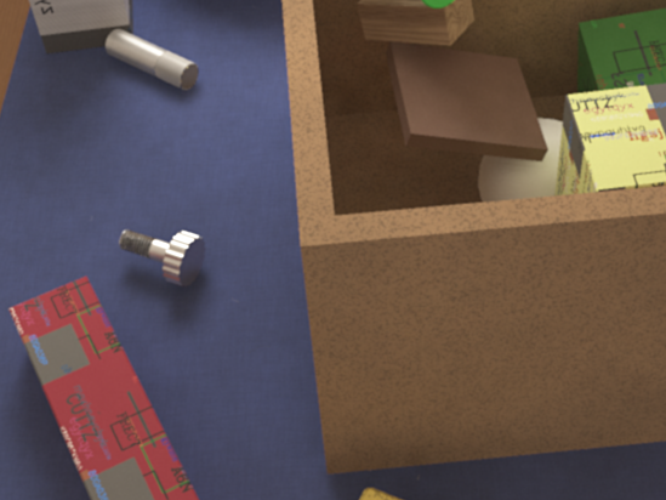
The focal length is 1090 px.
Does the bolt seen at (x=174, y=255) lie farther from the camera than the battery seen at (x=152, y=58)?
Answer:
No.
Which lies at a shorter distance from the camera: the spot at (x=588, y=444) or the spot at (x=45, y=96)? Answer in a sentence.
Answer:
In this photo, of the spot at (x=588, y=444) and the spot at (x=45, y=96), the one closer to the camera is the spot at (x=588, y=444).
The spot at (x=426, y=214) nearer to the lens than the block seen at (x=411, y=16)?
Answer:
Yes.
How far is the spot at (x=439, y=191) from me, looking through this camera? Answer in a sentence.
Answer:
Relative to the camera, the spot at (x=439, y=191) sits at a depth of 633 mm.
